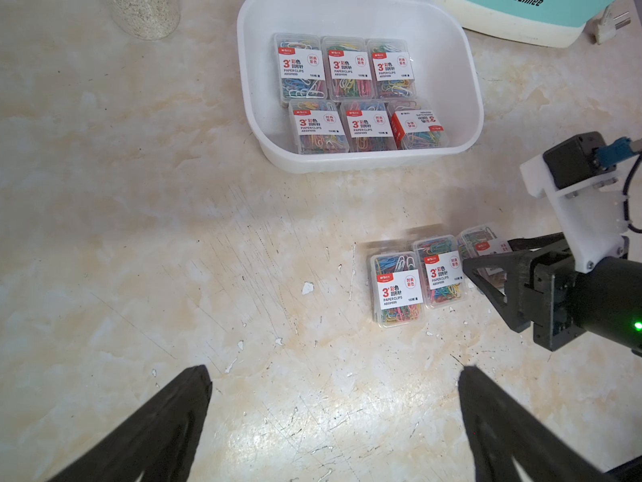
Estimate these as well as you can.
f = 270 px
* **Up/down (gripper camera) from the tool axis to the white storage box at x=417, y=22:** up
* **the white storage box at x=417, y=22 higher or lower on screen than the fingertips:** higher
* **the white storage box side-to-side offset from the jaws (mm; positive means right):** +102
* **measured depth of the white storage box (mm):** 304
